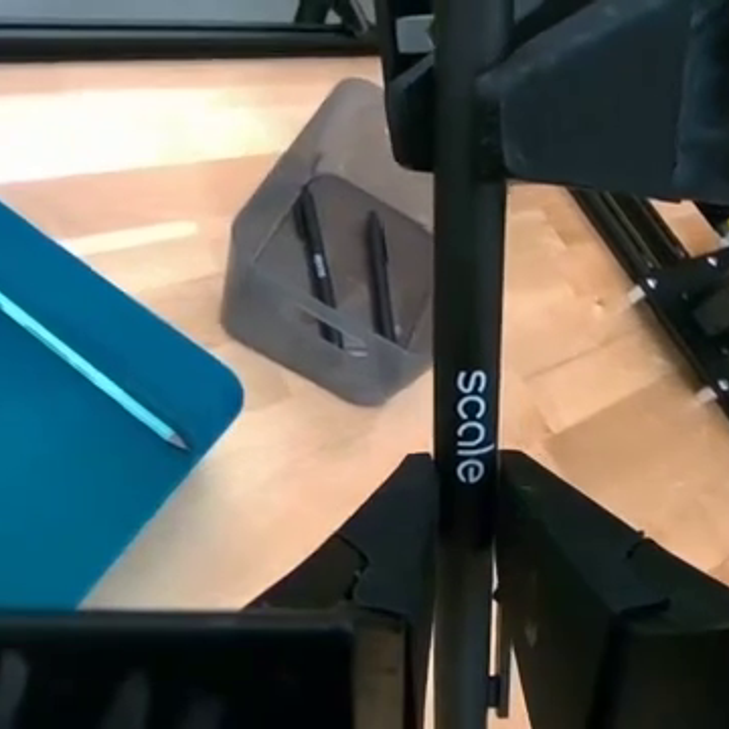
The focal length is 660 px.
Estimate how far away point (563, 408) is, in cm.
50.0
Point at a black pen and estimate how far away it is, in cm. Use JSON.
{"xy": [304, 211], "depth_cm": 47.6}
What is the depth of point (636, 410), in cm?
53.2
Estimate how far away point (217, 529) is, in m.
0.351
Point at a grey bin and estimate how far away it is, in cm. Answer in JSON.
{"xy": [339, 165], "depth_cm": 50.5}
